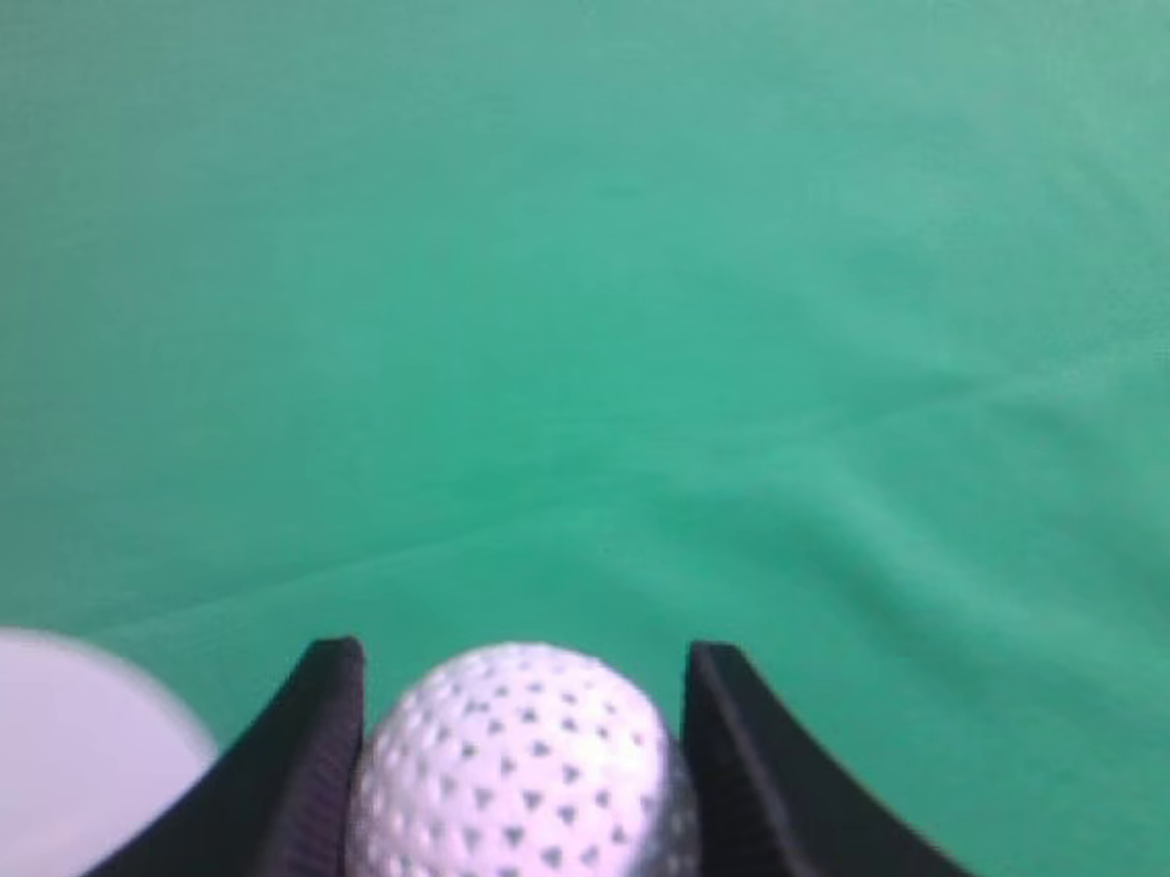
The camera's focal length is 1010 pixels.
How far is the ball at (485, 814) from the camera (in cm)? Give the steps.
True size: about 3.4 cm
Opposite edges: (354, 814), (694, 814)
Apparent size = 694 - 354 = 340 px
Distance from the camera = focal length * true size / apparent size = 1010 * 3.4 / 340 = 10.1 cm
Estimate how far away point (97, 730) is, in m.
0.248
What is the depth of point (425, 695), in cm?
10.7
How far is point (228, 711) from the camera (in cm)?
25.1
